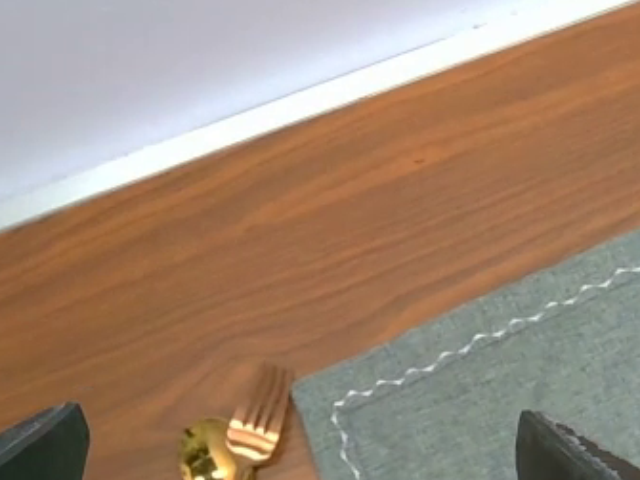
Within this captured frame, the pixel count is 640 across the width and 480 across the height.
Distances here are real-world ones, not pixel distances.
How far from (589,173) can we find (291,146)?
190mm

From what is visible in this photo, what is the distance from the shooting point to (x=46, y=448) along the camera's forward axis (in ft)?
0.417

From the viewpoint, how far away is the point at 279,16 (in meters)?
0.451

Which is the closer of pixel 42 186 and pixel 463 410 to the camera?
pixel 463 410

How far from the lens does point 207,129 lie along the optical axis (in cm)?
51.0

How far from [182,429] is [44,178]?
7.87 inches

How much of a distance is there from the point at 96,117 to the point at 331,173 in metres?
0.150

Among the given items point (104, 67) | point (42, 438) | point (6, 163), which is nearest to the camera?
point (42, 438)

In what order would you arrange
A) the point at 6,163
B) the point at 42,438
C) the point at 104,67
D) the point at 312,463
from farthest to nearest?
the point at 6,163 > the point at 104,67 > the point at 312,463 > the point at 42,438

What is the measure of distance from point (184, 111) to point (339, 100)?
0.334 ft

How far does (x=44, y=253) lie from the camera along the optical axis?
486mm

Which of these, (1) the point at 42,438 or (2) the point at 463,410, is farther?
(2) the point at 463,410

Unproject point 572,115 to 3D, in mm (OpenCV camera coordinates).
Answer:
(161, -79, 479)

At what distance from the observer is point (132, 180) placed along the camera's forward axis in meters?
0.501

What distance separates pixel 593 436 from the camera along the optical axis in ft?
1.283

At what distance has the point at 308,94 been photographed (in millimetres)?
510

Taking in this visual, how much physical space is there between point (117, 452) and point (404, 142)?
260 mm

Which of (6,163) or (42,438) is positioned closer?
(42,438)

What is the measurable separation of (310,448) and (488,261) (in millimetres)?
152

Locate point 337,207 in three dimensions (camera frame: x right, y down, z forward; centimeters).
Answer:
(1.1, -2.0, 47.2)

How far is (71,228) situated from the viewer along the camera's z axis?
49.2cm

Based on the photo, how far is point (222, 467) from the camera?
1.275ft

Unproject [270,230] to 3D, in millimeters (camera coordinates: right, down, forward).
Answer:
(-31, -5, 472)
